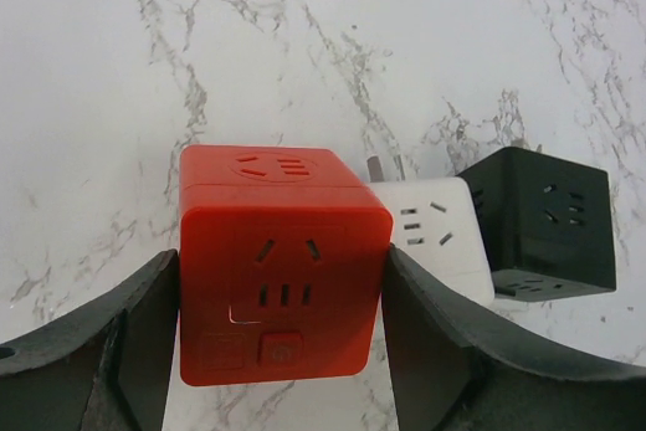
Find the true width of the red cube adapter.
Approximately 5.6 centimetres

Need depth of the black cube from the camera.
Approximately 21.6 centimetres

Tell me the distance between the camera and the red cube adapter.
Approximately 12.8 centimetres

